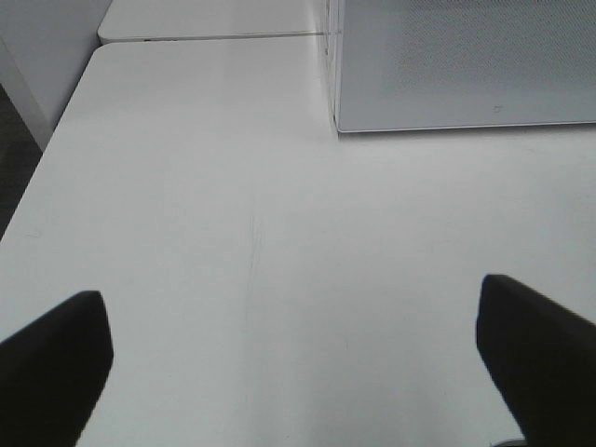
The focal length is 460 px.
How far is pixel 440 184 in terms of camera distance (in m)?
0.495

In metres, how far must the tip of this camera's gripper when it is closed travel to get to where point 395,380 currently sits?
0.276

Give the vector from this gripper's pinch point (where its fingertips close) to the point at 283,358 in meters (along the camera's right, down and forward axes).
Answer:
(-0.010, 0.096, 0.256)

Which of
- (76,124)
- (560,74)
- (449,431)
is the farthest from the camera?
(76,124)

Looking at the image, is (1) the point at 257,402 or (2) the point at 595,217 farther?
(2) the point at 595,217

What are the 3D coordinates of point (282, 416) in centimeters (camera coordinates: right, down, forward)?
(-1.0, 16.1, 34.8)

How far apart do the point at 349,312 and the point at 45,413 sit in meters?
0.328

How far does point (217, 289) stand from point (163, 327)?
0.056 metres

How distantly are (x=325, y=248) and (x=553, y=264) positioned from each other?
20.9 cm

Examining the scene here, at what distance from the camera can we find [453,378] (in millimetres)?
363

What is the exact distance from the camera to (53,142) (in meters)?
0.557

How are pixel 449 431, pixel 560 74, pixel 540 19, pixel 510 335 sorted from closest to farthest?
pixel 510 335, pixel 449 431, pixel 540 19, pixel 560 74

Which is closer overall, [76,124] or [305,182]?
[305,182]

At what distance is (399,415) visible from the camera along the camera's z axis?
0.346 metres

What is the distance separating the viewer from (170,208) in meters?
0.484

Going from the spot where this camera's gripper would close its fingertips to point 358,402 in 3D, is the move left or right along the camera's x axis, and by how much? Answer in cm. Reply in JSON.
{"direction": "right", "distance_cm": 4.8}

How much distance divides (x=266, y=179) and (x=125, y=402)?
254 mm

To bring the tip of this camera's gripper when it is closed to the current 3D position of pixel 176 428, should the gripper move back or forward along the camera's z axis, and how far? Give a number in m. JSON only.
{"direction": "forward", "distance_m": 0.223}

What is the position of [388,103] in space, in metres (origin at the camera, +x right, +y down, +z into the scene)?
(0.101, -0.108, 0.503)

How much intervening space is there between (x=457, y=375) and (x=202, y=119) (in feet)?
1.323

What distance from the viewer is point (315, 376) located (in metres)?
0.366

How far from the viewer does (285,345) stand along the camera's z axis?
15.12 inches

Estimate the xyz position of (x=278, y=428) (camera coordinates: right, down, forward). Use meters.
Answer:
(-0.013, 0.167, 0.342)

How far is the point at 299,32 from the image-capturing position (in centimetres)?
70.5

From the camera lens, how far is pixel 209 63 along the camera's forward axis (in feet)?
2.158

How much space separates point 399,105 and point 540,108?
0.160m

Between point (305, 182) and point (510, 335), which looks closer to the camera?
point (510, 335)
